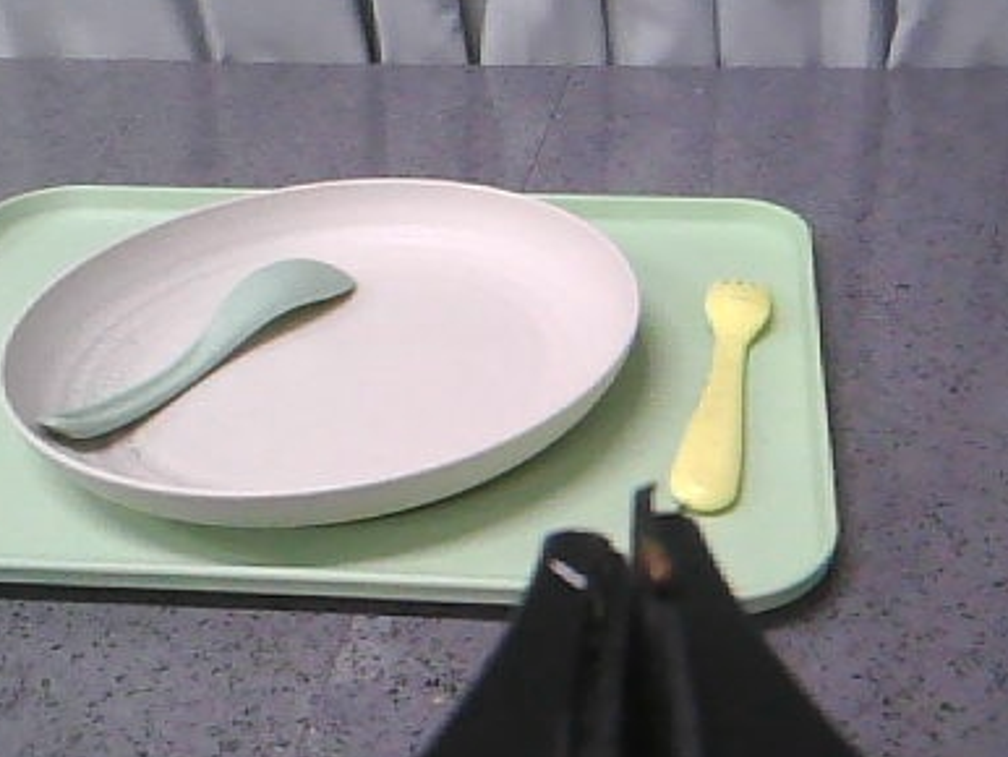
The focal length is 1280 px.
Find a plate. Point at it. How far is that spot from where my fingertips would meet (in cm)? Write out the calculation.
Where the fingertips would meet: at (633, 625), depth ≈ 11.7 cm
Plate: at (484, 330), depth ≈ 50.7 cm
Forward = object depth - fingertip depth = 50.7 - 11.7 = 39.0 cm
Right of the fingertips ≈ -4.9 cm
Down from the fingertips ≈ -0.9 cm
Total distance = √(forward² + right² + down²) = √(39.0² + (-4.9)² + (-0.9)²) = 39.3 cm
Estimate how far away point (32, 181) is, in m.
0.671
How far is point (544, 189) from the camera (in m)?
0.647
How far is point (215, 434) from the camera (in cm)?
44.8
